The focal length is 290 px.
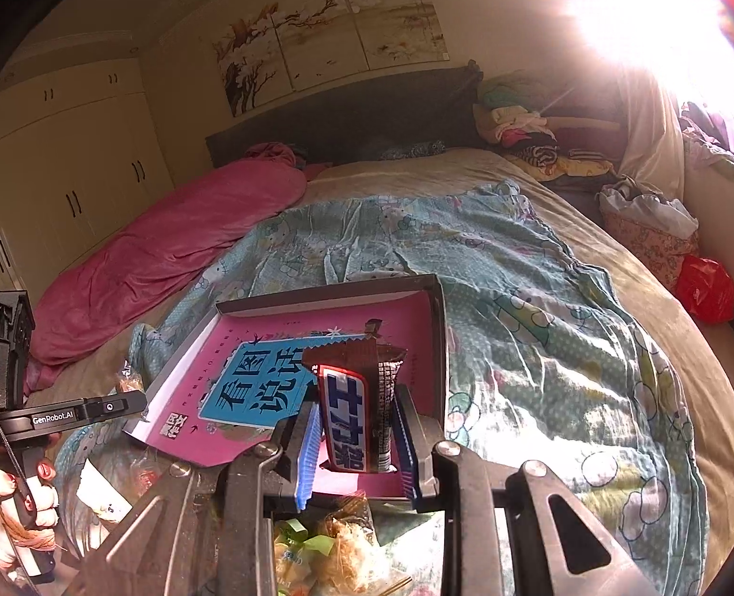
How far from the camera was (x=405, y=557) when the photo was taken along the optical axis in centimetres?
11.7

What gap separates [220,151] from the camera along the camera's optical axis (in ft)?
6.70

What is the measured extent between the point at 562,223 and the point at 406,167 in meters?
0.91

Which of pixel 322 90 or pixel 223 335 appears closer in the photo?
pixel 223 335

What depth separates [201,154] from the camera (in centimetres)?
216.0

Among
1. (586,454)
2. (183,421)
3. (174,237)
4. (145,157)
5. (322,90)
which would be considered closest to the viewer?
(586,454)

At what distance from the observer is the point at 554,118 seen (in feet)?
3.63

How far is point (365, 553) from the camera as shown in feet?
0.34

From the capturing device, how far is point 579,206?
111.3 centimetres

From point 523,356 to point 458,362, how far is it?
0.184 feet

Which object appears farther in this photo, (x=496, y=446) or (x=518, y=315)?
(x=518, y=315)

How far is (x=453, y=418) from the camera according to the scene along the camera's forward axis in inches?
7.63

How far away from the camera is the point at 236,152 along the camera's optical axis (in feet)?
6.64

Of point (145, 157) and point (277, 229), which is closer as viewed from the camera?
point (277, 229)

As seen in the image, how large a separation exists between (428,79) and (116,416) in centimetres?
215.2

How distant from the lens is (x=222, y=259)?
0.59 meters

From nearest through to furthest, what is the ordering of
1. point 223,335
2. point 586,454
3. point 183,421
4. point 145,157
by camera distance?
point 586,454, point 183,421, point 223,335, point 145,157

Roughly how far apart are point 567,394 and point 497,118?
1605mm

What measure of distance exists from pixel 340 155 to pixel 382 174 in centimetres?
94.0

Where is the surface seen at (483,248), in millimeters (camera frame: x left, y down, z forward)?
(-175, -77, 412)

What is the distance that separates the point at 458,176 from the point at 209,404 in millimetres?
938

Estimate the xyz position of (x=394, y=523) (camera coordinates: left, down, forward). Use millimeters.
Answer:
(-18, 136, 138)

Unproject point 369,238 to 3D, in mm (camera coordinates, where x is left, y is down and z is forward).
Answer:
(-6, -111, 539)
